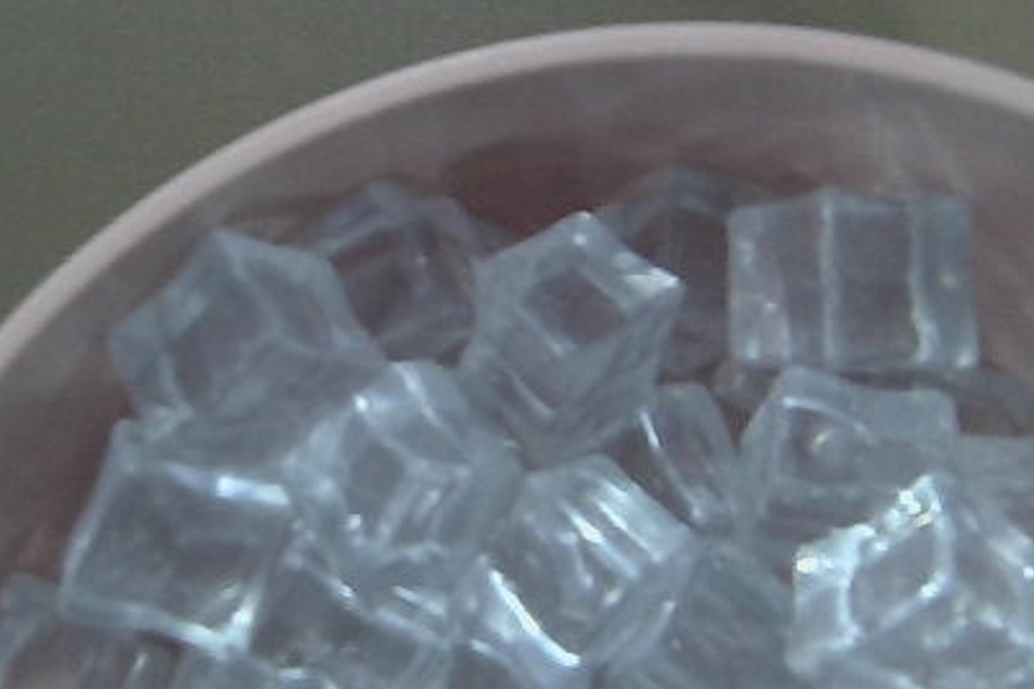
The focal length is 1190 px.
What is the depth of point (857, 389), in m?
0.156
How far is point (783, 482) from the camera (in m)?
0.156
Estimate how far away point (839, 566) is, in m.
0.154
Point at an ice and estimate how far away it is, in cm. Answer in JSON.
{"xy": [850, 281], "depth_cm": 15.6}
